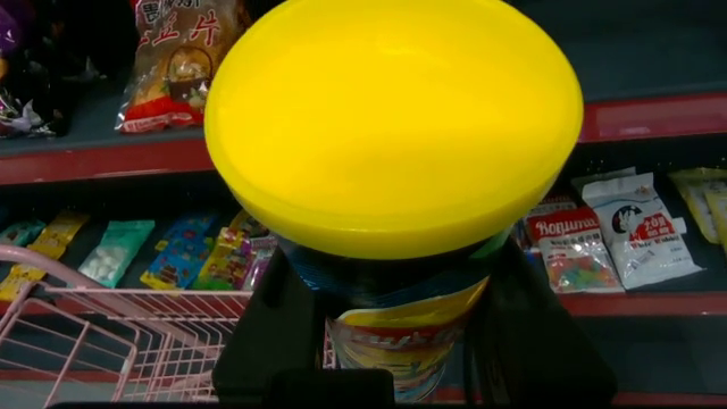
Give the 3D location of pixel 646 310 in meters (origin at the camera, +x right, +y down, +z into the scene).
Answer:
(0.514, 0.179, 0.662)

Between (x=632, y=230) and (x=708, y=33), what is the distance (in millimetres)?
372

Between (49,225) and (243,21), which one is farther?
(49,225)

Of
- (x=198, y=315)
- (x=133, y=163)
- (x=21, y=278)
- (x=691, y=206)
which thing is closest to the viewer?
(x=133, y=163)

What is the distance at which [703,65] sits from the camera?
15.06 inches

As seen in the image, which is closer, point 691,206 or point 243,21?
point 243,21

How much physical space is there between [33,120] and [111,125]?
9.9cm

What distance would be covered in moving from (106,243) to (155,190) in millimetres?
169

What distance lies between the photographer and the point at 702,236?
2.291ft

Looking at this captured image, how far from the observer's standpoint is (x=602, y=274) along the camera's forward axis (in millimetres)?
671

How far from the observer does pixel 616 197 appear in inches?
28.68

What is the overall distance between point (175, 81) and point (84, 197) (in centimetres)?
75.2

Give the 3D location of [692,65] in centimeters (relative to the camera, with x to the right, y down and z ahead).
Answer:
(34.8, -15.5, 38.6)

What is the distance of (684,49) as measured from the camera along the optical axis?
0.410 meters

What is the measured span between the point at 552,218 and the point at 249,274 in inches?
24.63

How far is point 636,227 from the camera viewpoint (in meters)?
0.690

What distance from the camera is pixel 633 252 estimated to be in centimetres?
67.3

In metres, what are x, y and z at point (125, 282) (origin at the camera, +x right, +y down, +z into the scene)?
(-0.520, 0.155, 0.804)

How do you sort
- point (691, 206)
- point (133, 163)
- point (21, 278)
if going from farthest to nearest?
point (21, 278)
point (691, 206)
point (133, 163)

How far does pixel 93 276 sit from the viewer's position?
2.657ft

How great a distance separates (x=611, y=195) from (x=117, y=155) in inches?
33.65

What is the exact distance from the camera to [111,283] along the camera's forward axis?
795 mm

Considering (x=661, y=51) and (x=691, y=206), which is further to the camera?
(x=691, y=206)
